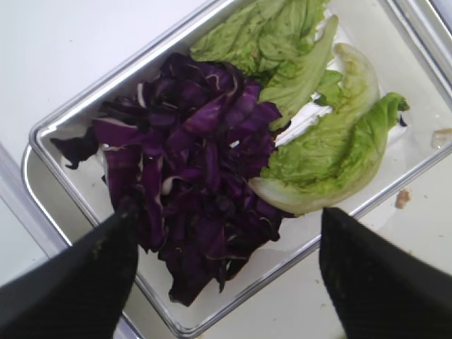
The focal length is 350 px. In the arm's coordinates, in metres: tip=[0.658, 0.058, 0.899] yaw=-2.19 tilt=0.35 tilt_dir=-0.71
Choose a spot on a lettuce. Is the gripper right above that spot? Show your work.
Lettuce: pixel (318, 141)
Spot straight below the gripper: (222, 198)
Offset right in the picture: about 0.059 m
Offset up in the picture: about 0.032 m
Picture right, in the arm's axes = (cos(yaw), sin(yaw)) = (cos(-2.19), sin(-2.19)) = (-0.580, -0.814)
Picture up, in the arm's axes = (-sin(yaw), cos(yaw)) = (0.814, -0.580)
Move = offset right * picture right + offset up * picture up = 0.059 * (-0.580, -0.814) + 0.032 * (0.814, -0.580) = (-0.008, -0.067) m
Target = tip + move = (0.658, 0.058) + (-0.008, -0.067) = (0.650, -0.009) m
Length of the move = sqrt((-0.008)^2 + (-0.067)^2) = 0.067 m
Lined up (within 0.02 m)? 0.067 >= 0.02, so no
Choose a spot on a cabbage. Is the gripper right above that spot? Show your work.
Cabbage: pixel (190, 169)
Spot straight below the gripper: (222, 198)
Offset right in the picture: about -0.018 m
Offset up in the picture: about 0.017 m
Picture right, in the arm's axes = (cos(yaw), sin(yaw)) = (cos(-2.19), sin(-2.19)) = (-0.580, -0.814)
Picture up, in the arm's axes = (-sin(yaw), cos(yaw)) = (0.814, -0.580)
Move = offset right * picture right + offset up * picture up = -0.018 * (-0.580, -0.814) + 0.017 * (0.814, -0.580) = (0.024, 0.005) m
Target = tip + move = (0.658, 0.058) + (0.024, 0.005) = (0.682, 0.063) m
Length of the move = sqrt(0.024^2 + 0.005^2) = 0.025 m
Lined up (within 0.02 m)? 0.025 >= 0.02, so no
